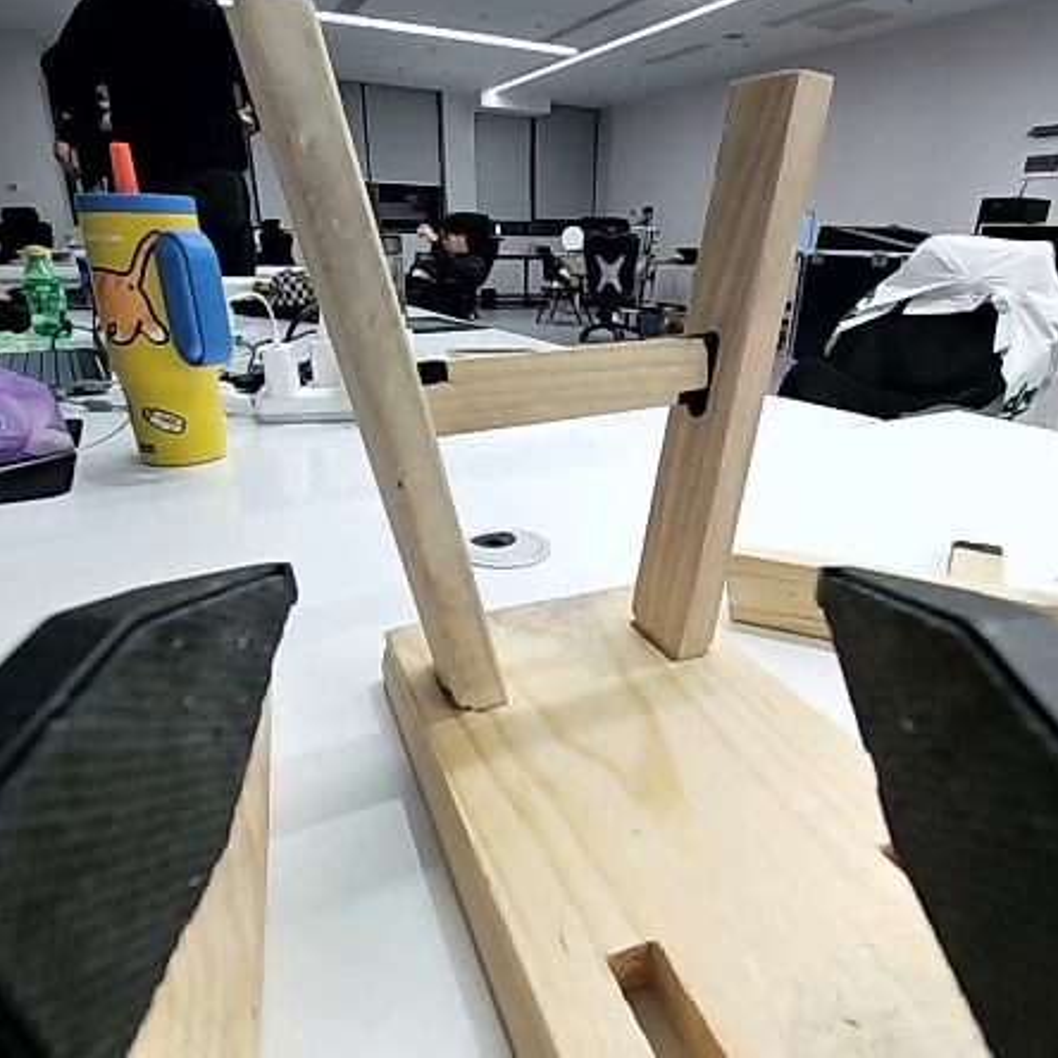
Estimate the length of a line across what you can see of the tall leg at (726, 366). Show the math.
True size ≈ 20.2 cm
Endpoints: (669, 653), (784, 76)
Apparent size = √((784 - 669)² + (653 - 76)²) = 588 px
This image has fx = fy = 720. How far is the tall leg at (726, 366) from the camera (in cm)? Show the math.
Depth = focal length · true size / apparent size = 720 · 20.2 / 588 = 24.7 cm
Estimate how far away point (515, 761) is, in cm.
22.6
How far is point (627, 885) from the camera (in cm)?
18.3
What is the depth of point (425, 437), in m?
0.214
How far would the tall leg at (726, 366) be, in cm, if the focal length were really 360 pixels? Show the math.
Depth = focal length · true size / apparent size = 360 · 20.2 / 588 = 12.4 cm
